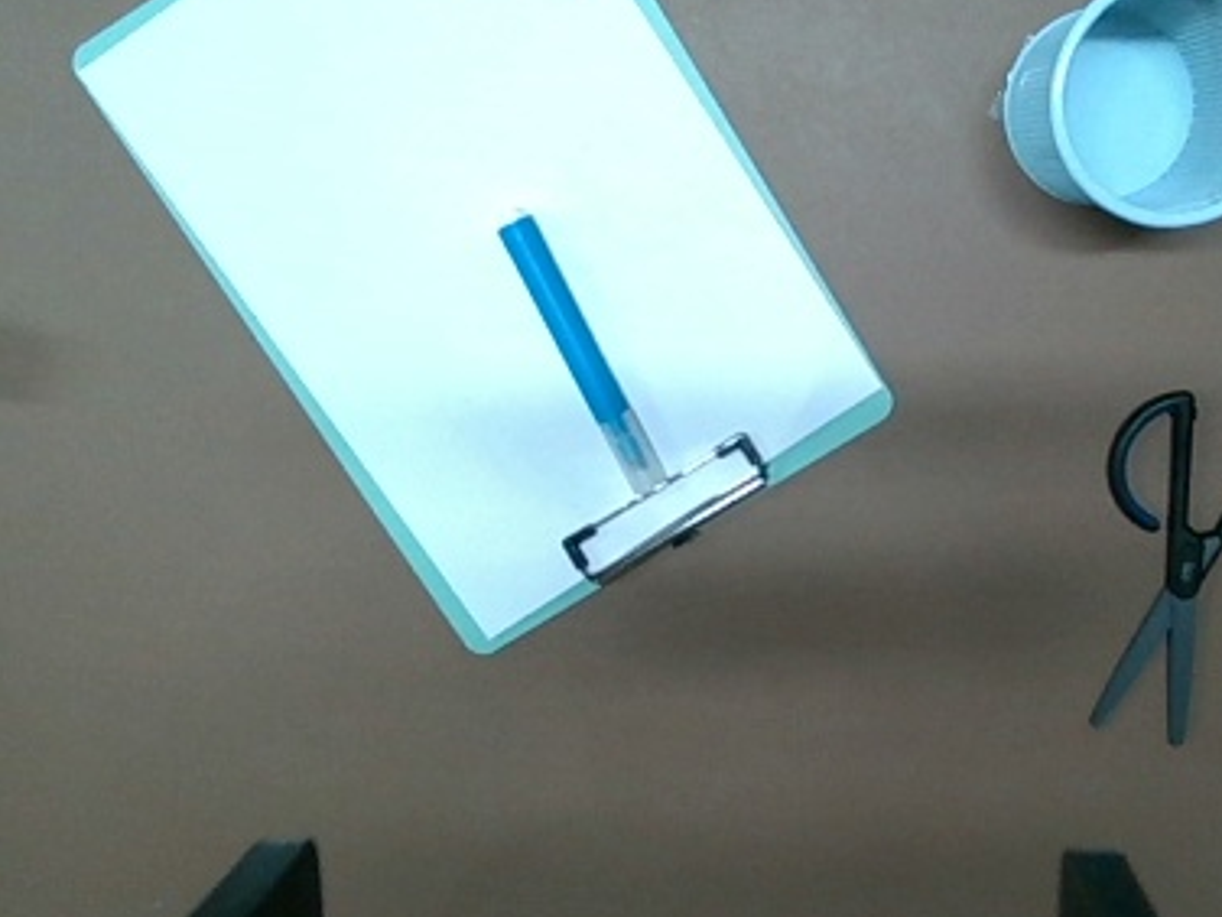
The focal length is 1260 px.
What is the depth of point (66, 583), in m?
0.562
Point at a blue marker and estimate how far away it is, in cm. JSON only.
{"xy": [528, 248], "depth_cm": 52.4}
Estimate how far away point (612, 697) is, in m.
0.575
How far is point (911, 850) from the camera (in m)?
0.591
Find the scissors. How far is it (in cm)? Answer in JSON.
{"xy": [1191, 551], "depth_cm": 56.3}
